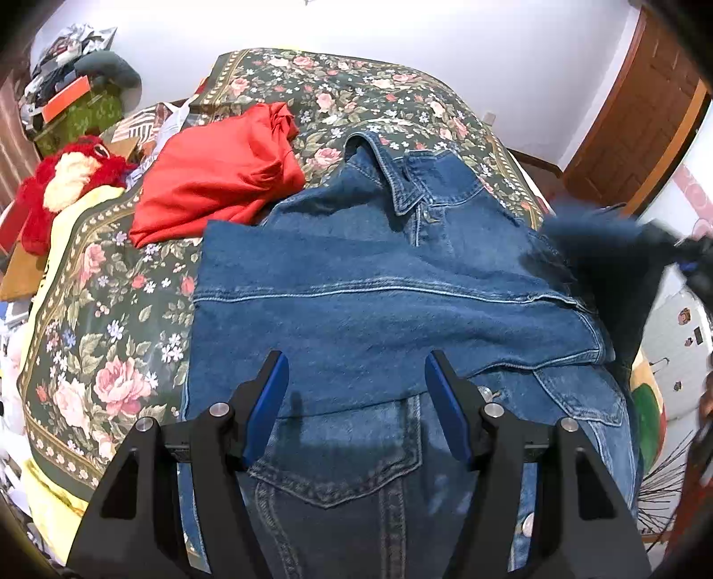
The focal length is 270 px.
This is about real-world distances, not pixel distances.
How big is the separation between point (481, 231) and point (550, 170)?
222.6 cm

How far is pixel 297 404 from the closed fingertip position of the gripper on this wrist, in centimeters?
6.9

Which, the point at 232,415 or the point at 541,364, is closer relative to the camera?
the point at 232,415

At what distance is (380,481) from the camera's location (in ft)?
0.39

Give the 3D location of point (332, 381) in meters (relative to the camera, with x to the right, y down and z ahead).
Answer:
(-0.017, 0.063, 0.176)

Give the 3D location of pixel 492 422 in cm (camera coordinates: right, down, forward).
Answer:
(3.9, 3.9, 6.6)

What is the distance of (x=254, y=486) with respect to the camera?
0.12 m

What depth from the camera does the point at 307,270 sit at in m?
0.24

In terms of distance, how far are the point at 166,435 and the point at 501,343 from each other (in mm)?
223

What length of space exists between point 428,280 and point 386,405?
0.12m

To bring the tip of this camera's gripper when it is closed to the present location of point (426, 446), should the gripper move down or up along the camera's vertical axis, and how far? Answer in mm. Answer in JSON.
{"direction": "down", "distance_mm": 60}

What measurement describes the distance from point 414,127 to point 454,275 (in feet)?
0.92

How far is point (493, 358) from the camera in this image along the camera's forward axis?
0.621 feet

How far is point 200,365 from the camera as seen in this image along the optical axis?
0.18 meters

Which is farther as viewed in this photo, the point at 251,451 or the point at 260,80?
the point at 260,80

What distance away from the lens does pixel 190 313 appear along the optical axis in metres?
0.23

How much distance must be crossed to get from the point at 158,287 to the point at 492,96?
6.130 ft

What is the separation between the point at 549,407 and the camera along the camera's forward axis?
0.503ft

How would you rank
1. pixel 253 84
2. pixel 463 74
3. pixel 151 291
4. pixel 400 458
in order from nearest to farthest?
pixel 400 458 < pixel 151 291 < pixel 253 84 < pixel 463 74

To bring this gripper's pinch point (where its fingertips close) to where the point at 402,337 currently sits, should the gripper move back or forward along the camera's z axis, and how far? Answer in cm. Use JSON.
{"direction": "forward", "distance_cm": 6.4}

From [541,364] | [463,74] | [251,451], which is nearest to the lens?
[251,451]

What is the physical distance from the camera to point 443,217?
0.978 feet

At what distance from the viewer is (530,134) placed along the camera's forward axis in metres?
1.46

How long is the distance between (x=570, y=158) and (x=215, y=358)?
8.219ft

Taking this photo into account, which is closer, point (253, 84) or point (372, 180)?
point (372, 180)

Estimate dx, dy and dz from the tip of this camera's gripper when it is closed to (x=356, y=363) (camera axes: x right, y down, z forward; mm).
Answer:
(0, 18, 53)

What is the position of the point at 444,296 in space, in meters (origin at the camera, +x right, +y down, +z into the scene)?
(0.073, 0.008, 0.223)
